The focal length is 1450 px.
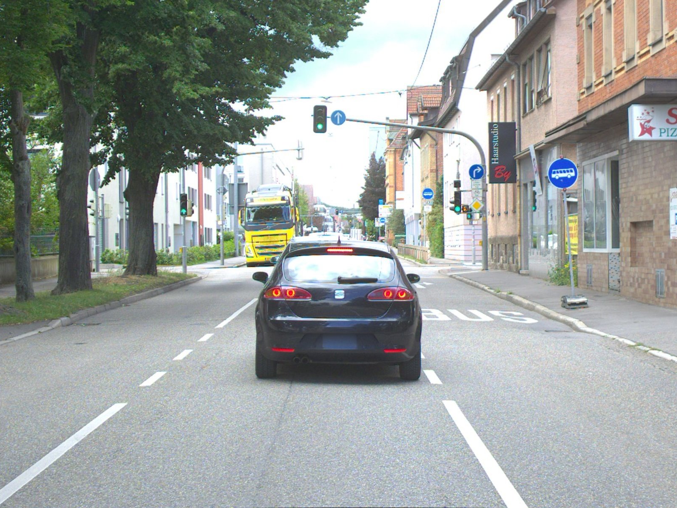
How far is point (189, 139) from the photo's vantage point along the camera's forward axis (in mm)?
42474

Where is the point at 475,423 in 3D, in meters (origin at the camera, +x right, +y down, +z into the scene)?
(1.13, 1.38, 11.94)

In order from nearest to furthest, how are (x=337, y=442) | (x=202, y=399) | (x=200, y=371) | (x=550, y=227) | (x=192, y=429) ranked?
(x=337, y=442) → (x=192, y=429) → (x=202, y=399) → (x=200, y=371) → (x=550, y=227)

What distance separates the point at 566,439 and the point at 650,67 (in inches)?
747

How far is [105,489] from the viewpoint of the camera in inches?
344

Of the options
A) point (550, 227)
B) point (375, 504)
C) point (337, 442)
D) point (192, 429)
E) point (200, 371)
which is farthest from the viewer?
point (550, 227)

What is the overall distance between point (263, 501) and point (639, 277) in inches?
902

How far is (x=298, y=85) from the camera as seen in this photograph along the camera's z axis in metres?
49.4

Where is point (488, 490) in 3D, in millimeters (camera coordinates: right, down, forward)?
(908, 1416, 8739)

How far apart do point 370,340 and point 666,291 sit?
14282 mm

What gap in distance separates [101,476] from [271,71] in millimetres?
41235

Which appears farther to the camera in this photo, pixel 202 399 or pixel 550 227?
pixel 550 227

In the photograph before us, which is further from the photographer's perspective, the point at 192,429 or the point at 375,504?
the point at 192,429

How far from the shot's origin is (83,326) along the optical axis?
2550 centimetres

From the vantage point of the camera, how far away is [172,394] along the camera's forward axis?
1383 centimetres

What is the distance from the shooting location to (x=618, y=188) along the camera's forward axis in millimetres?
32061

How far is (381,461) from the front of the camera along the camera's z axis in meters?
9.73

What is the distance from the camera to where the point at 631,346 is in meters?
20.5

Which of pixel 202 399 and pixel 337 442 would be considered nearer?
pixel 337 442

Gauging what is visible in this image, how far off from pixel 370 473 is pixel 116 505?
187 cm

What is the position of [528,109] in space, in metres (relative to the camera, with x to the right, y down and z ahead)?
(6.52, -4.94, 49.65)

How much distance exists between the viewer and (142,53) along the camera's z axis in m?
39.1

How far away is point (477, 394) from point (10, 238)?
3140 cm
